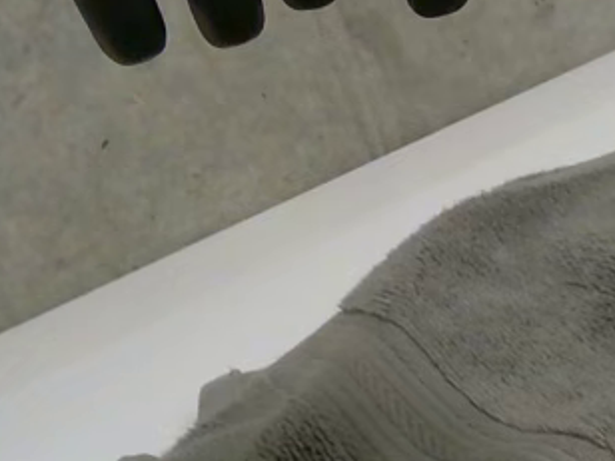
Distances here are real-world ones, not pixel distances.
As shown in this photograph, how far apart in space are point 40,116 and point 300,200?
0.205 metres

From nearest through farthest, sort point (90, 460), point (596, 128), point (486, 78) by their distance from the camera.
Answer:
1. point (90, 460)
2. point (596, 128)
3. point (486, 78)

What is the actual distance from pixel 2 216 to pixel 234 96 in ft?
0.636

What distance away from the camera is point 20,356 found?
567 mm

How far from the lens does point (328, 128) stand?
68.5cm

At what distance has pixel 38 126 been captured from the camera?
0.617 metres

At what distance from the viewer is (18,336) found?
0.607 m

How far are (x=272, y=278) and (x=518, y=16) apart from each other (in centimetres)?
38.0

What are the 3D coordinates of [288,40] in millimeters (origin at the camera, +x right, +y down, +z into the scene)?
(-14, -159, 662)

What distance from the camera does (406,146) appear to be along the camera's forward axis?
0.697m

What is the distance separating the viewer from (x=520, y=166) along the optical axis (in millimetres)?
559

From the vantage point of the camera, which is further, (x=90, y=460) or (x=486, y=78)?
(x=486, y=78)

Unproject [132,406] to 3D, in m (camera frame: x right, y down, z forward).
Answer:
(-0.092, 0.094, 0.445)

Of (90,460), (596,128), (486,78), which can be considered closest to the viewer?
(90,460)

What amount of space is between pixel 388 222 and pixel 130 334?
0.600ft

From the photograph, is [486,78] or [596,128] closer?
[596,128]

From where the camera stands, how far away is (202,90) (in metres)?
0.648

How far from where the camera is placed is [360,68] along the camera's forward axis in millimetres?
684

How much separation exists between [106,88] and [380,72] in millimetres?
227

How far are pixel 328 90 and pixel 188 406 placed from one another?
13.39 inches

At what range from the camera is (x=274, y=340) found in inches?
17.85

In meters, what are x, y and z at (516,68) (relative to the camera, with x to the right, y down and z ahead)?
(0.201, -0.157, 0.732)
